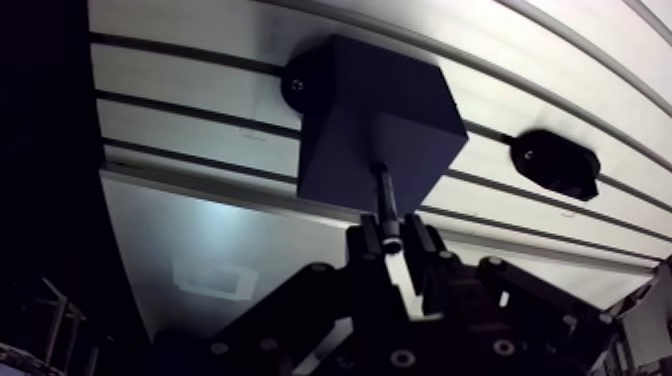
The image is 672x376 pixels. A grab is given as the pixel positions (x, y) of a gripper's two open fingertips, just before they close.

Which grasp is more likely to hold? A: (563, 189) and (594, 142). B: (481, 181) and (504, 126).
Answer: A

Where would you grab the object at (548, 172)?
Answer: [[540, 189], [583, 130]]

